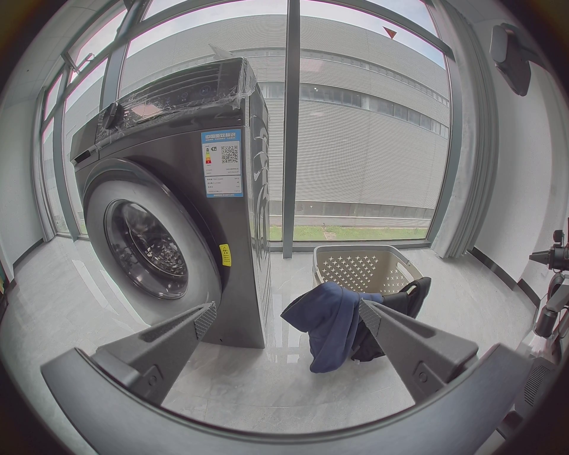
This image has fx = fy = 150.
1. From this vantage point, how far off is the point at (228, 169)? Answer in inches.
approximately 9.0 in
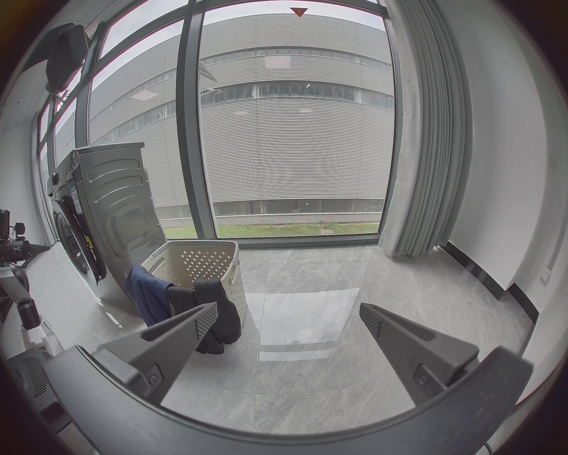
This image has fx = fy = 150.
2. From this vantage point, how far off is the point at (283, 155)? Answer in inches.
approximately 38.5 in
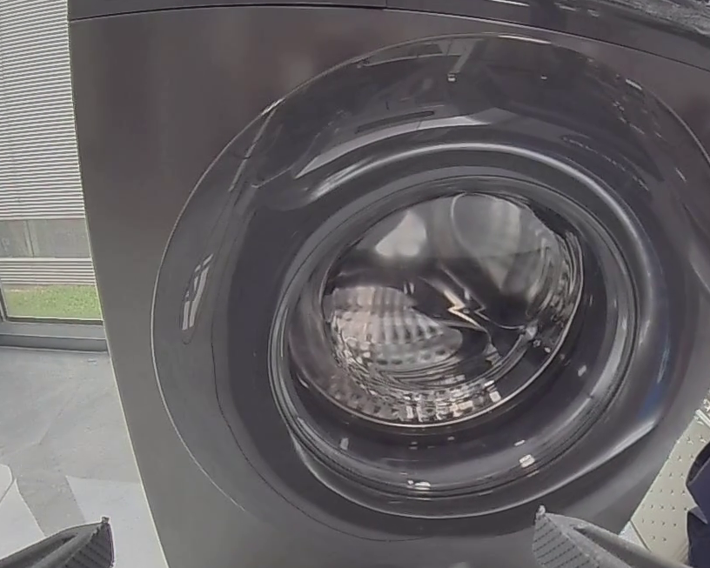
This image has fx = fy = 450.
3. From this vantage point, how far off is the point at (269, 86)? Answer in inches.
approximately 10.8 in
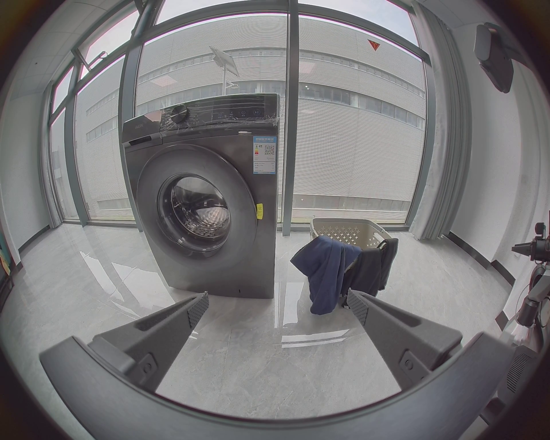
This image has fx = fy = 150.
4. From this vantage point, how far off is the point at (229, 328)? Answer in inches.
approximately 21.2 in
